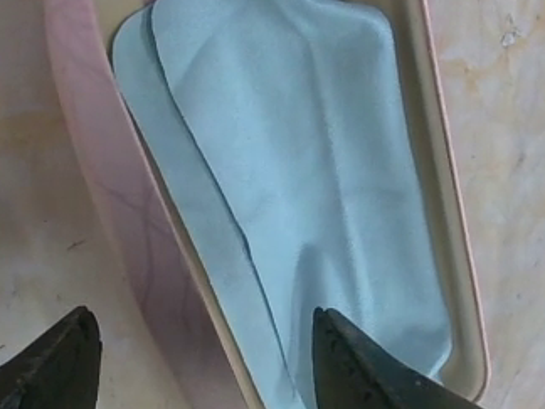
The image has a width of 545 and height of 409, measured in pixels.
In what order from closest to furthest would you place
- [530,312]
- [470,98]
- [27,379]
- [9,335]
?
[27,379] → [9,335] → [470,98] → [530,312]

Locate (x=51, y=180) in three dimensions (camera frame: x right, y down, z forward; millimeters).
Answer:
(-53, -6, 155)

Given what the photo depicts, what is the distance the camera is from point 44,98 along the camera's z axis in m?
0.151

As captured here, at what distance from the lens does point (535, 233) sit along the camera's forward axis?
0.979 feet

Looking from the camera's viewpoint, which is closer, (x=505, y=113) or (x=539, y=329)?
(x=505, y=113)

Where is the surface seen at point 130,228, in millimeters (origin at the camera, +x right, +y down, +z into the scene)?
(-28, 5, 126)

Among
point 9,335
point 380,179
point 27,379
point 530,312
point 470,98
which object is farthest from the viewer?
point 530,312

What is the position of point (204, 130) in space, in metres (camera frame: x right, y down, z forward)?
(-0.017, -0.019, 0.167)

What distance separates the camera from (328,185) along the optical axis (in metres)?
0.188

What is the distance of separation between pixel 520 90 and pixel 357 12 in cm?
14.2

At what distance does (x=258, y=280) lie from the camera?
187 millimetres

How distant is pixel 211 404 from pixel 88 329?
1.19 inches

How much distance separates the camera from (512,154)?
0.277 meters

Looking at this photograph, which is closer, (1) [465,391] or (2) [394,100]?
(2) [394,100]

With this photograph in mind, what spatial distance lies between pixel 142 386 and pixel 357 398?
0.093m

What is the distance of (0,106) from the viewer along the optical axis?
14.4 cm

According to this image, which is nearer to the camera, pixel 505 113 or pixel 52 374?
pixel 52 374

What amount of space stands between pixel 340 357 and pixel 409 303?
0.274ft

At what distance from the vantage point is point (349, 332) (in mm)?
129

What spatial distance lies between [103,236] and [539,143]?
0.654 ft

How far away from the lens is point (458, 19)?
0.791ft

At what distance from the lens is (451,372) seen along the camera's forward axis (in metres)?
0.199

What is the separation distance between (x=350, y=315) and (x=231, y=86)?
0.259ft
